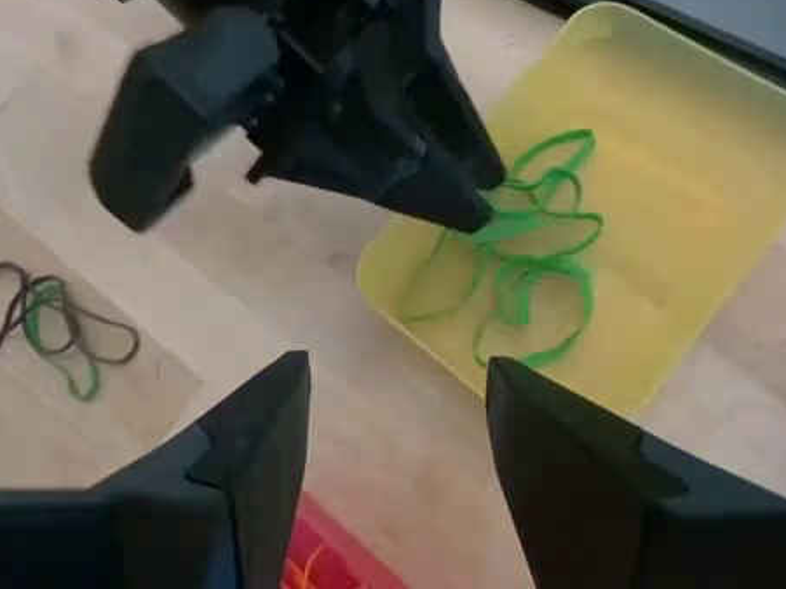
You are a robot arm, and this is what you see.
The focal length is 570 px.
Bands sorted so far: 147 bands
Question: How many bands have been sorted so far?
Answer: 147 bands have been sorted so far.

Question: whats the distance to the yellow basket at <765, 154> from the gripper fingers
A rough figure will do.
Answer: About 0.26 metres

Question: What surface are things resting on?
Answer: They are on a light wooden surface.

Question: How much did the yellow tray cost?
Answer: Can't tell from the photo.

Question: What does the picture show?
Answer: Black robot grippers are over a table with a yellow tray of green bands, some loose dark and green bands, and part of a red container.

